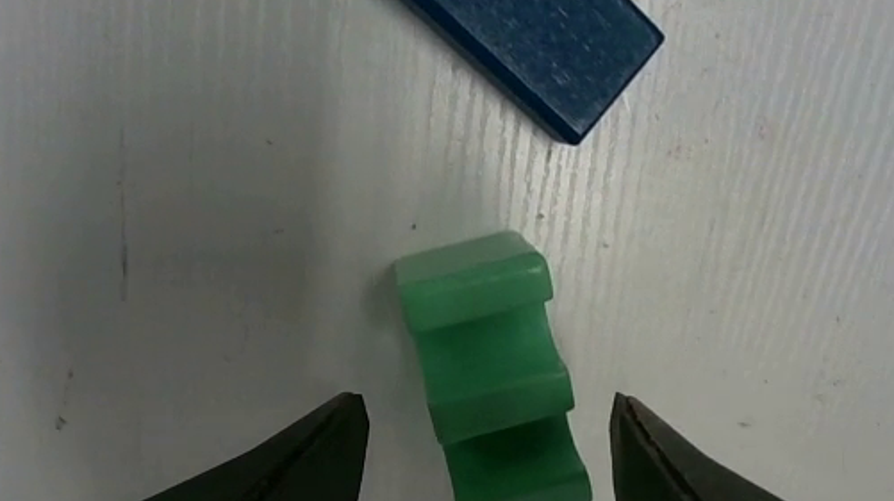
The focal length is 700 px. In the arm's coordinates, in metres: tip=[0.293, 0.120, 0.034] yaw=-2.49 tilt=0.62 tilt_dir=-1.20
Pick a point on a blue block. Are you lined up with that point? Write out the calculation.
Blue block: pixel (507, 6)
Spot straight below the gripper: (486, 410)
Gap right in the image ≈ 0.007 m
Gap up in the image ≈ 0.082 m
Image right, in the arm's axes = (cos(yaw), sin(yaw)) = (cos(-2.49), sin(-2.49)) = (-0.795, -0.606)
Image up, in the arm's axes = (-sin(yaw), cos(yaw)) = (0.606, -0.795)
Move = gap right × image right + gap up × image up = 0.007 × (-0.795, -0.606) + 0.082 × (0.606, -0.795) = (0.044, -0.069) m
New position = tip + move = (0.293, 0.120) + (0.044, -0.069) = (0.337, 0.051) m
Distance to move = √(0.044² + (-0.069)²) = 0.082 m
Lined up (within 0.02 m)? 0.082 ≥ 0.02, so no
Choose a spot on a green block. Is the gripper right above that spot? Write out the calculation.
Green block: pixel (480, 341)
Spot straight below the gripper: (486, 410)
Gap right in the image ≈ -0.001 m
Gap up in the image ≈ 0.016 m
Image right, in the arm's axes = (cos(yaw), sin(yaw)) = (cos(-2.49), sin(-2.49)) = (-0.795, -0.606)
Image up, in the arm's axes = (-sin(yaw), cos(yaw)) = (0.606, -0.795)
Move = gap right × image right + gap up × image up = -0.001 × (-0.795, -0.606) + 0.016 × (0.606, -0.795) = (0.010, -0.012) m
New position = tip + move = (0.293, 0.120) + (0.010, -0.012) = (0.303, 0.108) m
Distance to move = √(0.010² + (-0.012)²) = 0.016 m
Lined up (within 0.02 m)? 0.016 < 0.02, so yes
